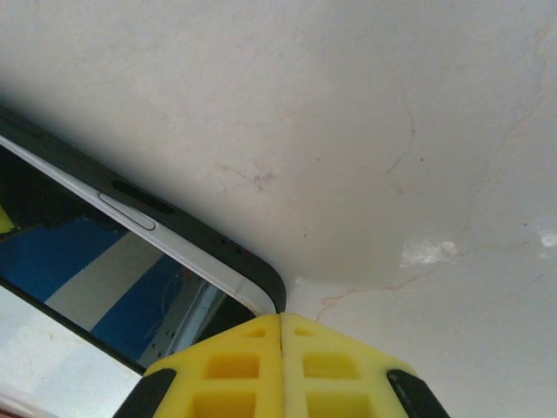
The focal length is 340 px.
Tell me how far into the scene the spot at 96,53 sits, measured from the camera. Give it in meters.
about 0.086 meters
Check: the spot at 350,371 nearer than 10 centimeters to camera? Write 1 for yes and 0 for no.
1
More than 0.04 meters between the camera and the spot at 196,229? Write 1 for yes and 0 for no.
1
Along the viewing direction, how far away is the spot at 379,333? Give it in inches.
about 4.1 inches
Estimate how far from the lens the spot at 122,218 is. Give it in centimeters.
about 9.0 centimeters
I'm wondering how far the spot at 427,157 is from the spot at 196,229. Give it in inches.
about 2.5 inches
